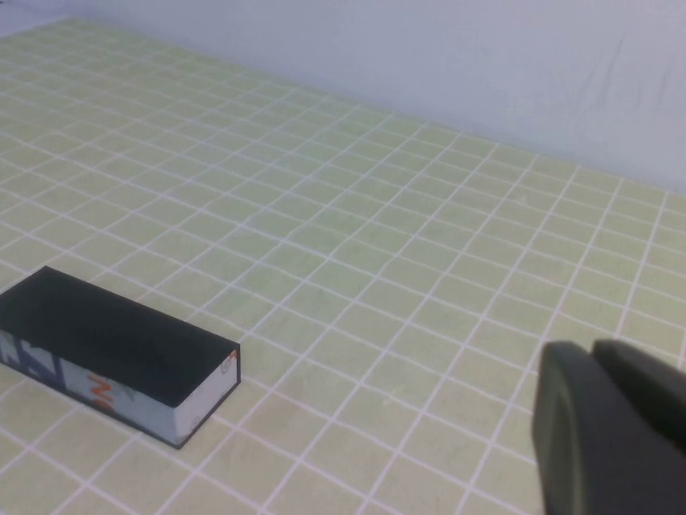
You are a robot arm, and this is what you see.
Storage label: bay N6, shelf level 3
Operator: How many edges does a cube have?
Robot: Twelve edges
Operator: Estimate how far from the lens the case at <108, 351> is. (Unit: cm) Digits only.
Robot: 42.9
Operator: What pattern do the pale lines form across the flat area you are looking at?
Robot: Grid
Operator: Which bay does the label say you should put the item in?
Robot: The item should go in bay N6.
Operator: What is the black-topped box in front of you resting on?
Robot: The box is resting on a pale greenish surface.
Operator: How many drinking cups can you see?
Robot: None
